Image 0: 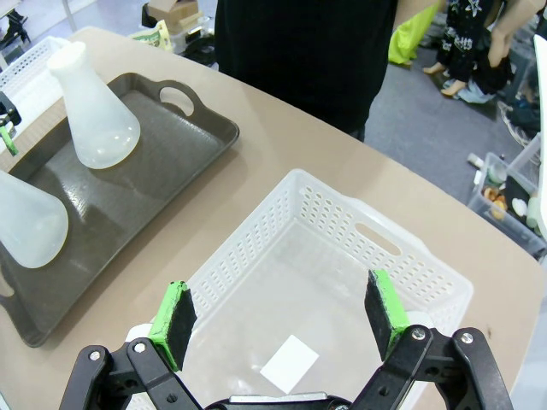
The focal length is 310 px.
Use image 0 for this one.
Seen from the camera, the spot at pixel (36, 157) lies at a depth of 15.6 inches.
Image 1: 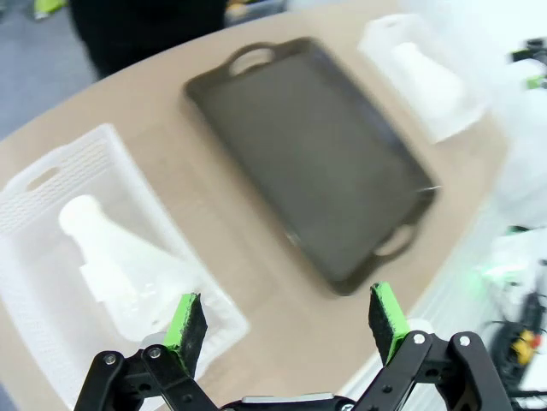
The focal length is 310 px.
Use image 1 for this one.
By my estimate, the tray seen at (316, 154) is 18.7 inches from the camera.
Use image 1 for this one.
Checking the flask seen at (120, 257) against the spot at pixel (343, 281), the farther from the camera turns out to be the spot at pixel (343, 281).
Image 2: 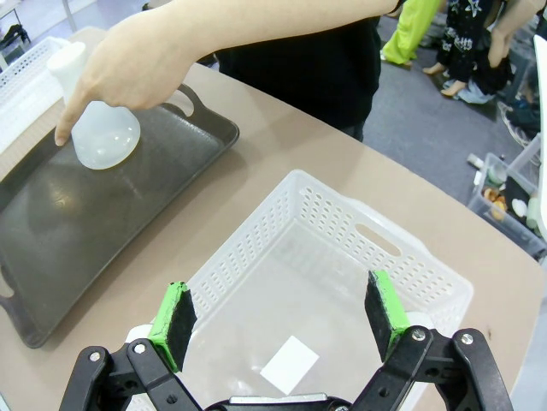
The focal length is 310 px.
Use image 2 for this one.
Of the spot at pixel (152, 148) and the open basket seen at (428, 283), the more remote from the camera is the spot at pixel (152, 148).
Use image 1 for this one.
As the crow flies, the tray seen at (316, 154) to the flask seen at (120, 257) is 12.7 inches.
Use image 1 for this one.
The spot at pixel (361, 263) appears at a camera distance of 17.4 inches.
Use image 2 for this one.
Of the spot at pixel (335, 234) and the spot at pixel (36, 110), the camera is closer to the spot at pixel (335, 234).
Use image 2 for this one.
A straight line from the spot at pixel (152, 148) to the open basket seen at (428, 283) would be 15.4 inches long.
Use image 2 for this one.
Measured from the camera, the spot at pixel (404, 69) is 73.0 inches away.
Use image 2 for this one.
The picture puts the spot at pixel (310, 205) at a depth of 13.0 inches.
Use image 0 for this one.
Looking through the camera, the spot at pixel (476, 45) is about 58.5 inches away.
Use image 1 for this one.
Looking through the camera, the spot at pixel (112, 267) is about 11.1 inches away.
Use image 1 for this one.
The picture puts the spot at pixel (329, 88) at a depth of 20.9 inches.
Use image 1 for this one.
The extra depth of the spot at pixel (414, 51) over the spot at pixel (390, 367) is 22.7 inches.
